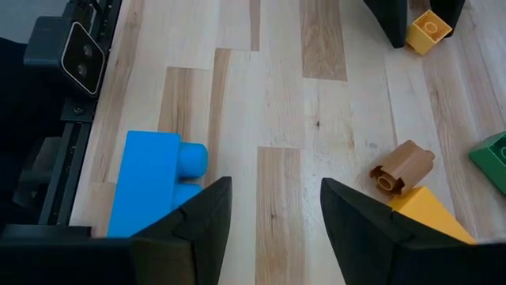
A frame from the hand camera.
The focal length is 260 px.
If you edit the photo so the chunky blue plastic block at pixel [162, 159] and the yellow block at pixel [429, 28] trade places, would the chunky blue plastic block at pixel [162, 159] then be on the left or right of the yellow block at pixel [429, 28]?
right
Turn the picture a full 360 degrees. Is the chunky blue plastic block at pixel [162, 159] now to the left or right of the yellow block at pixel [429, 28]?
left
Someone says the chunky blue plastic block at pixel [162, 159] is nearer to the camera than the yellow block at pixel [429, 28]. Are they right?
yes
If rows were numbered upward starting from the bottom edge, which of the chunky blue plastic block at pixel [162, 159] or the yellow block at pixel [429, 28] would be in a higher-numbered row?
the yellow block
